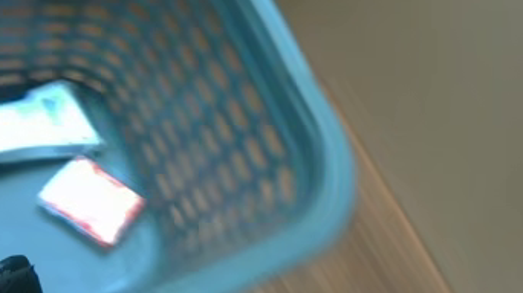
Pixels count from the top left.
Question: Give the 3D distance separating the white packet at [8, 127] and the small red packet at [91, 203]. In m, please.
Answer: Around 0.099 meters.

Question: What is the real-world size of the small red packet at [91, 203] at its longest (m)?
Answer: Around 0.080 meters.

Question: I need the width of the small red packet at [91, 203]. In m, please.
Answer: Around 0.055 meters.

